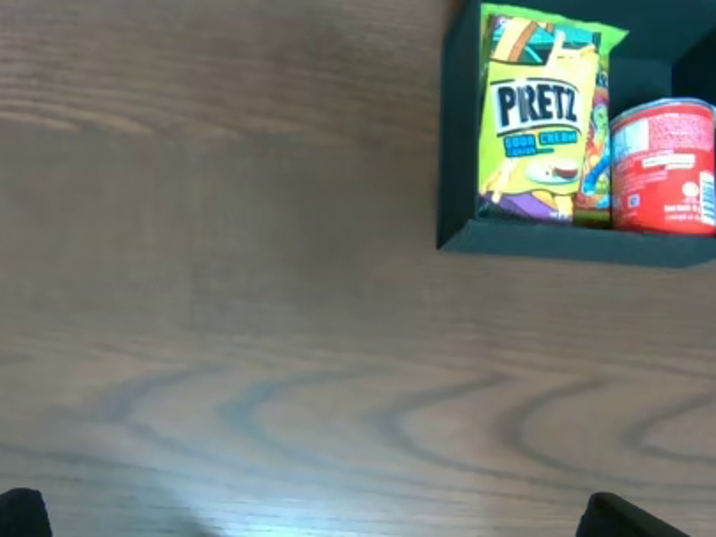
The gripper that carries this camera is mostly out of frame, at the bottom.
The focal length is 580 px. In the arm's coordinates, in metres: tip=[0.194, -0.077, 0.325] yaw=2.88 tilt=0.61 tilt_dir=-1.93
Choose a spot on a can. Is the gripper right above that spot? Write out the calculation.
Can: at (663, 133)
Spot straight below the gripper: (276, 432)
Offset right in the image ≈ 0.271 m
Offset up in the image ≈ 0.211 m
Image right, in the arm's axes = (cos(yaw), sin(yaw)) = (cos(2.88), sin(2.88)) = (-0.966, 0.259)
Image up, in the arm's axes = (-sin(yaw), cos(yaw)) = (-0.259, -0.966)
Move = offset right * image right + offset up * image up = 0.271 * (-0.966, 0.259) + 0.211 * (-0.259, -0.966) = (-0.316, -0.134) m
New position = tip + move = (0.194, -0.077) + (-0.316, -0.134) = (-0.122, -0.211) m
Length of the move = sqrt((-0.316)^2 + (-0.134)^2) = 0.343 m
Lined up (within 0.02 m)? 0.343 >= 0.02, so no
